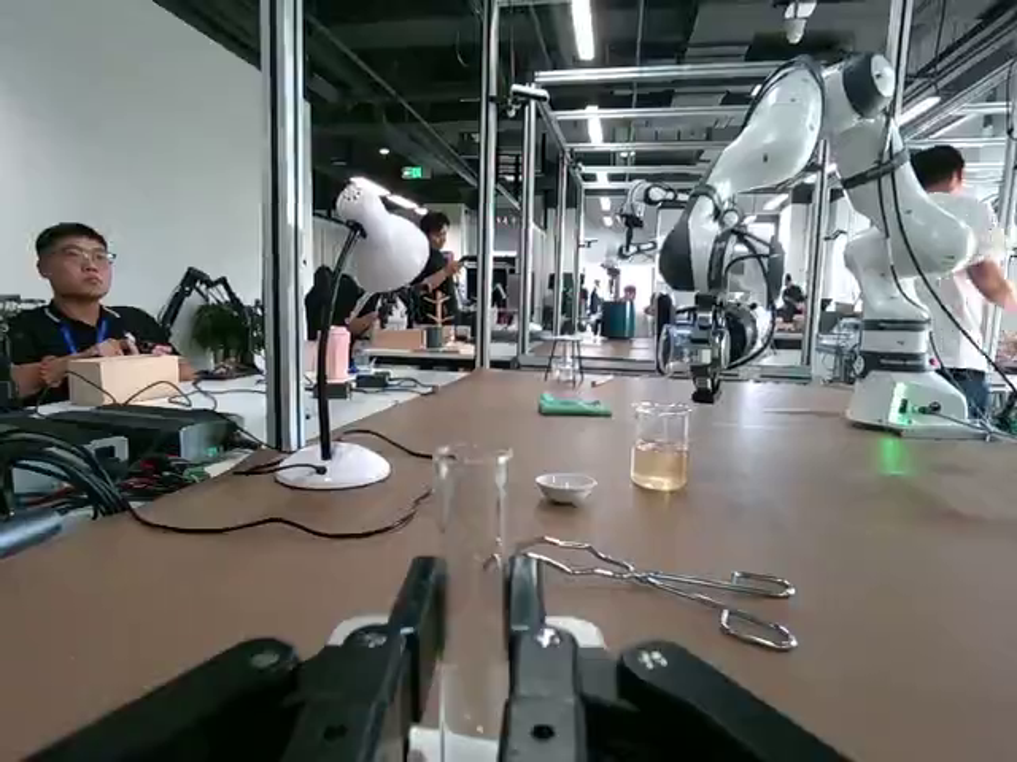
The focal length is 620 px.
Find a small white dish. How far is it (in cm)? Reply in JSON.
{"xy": [563, 488], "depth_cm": 66.8}
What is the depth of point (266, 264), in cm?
83.8
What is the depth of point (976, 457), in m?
0.950
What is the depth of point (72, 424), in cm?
80.7
